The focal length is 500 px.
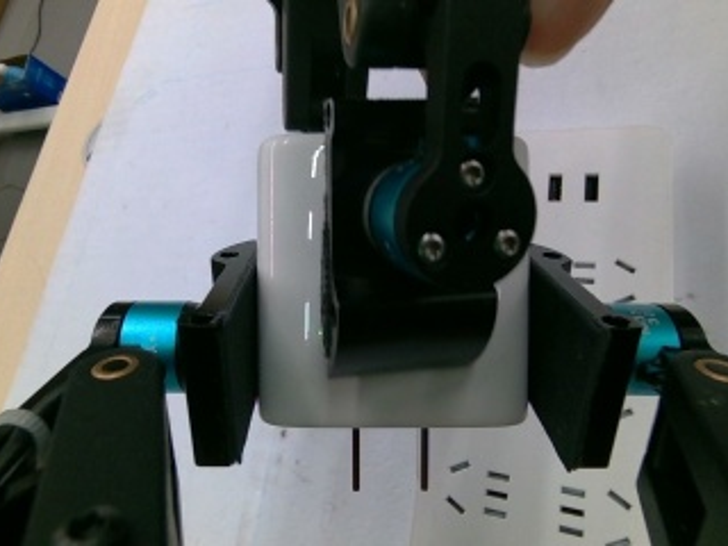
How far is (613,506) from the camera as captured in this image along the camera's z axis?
0.172 m

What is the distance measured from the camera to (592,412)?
74 millimetres

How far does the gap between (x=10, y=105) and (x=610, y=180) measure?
180.3 centimetres

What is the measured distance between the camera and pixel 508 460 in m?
0.186

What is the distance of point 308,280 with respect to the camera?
8.3 centimetres

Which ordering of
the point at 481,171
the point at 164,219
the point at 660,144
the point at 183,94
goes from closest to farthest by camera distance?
the point at 481,171 → the point at 660,144 → the point at 164,219 → the point at 183,94

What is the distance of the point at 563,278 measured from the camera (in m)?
0.088

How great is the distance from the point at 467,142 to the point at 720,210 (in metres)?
0.209

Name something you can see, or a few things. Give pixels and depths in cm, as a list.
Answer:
- white charger [299, 296]: 8.3 cm

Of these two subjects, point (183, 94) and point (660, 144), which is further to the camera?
point (183, 94)

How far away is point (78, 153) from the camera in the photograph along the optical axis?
392mm

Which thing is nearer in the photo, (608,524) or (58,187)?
(608,524)

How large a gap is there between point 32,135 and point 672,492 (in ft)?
5.966

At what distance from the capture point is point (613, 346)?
0.070m

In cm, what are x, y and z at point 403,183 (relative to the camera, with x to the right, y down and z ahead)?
(0.5, -1.2, 6.4)

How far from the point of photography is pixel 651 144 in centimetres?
20.6

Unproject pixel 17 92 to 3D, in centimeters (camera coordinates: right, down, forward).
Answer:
(-102.0, -53.2, 139.4)

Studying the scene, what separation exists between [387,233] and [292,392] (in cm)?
3.6
